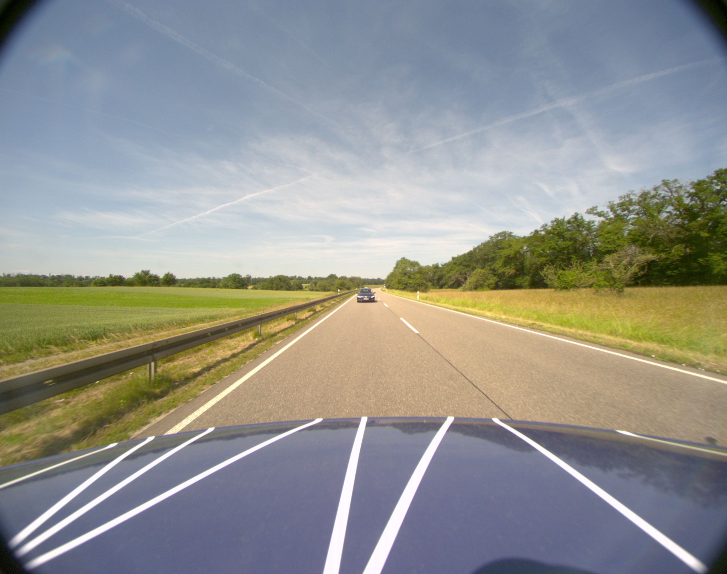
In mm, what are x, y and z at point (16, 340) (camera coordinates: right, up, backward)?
(-15900, -2320, -11639)

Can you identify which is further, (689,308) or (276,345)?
(689,308)

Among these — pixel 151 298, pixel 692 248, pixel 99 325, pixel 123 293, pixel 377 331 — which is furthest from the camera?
pixel 123 293

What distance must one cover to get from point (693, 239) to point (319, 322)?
5971cm

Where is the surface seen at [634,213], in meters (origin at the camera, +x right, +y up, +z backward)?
(48.41, 13.78, -45.90)

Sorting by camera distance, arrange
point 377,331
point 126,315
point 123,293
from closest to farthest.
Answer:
point 377,331 < point 126,315 < point 123,293

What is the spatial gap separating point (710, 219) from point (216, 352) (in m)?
65.7

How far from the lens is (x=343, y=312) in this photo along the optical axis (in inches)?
669

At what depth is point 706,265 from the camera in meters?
41.0

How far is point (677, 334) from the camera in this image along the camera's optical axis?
7.84m

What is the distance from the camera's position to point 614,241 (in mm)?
51867

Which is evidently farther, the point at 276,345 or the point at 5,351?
the point at 5,351

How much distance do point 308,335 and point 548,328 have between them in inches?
362

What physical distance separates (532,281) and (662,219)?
35.7 meters

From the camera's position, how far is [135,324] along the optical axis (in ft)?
55.9

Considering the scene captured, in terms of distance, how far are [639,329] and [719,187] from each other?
54.0 m

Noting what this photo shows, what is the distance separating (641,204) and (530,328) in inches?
2556

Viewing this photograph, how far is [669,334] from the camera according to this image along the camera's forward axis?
25.0 feet

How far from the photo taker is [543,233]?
70.6 m

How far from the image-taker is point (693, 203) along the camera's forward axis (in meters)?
40.9

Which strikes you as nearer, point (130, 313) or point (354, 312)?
point (354, 312)

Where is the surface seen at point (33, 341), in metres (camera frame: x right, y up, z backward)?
(-15.29, -2.38, -11.76)

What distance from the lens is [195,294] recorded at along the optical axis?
259ft
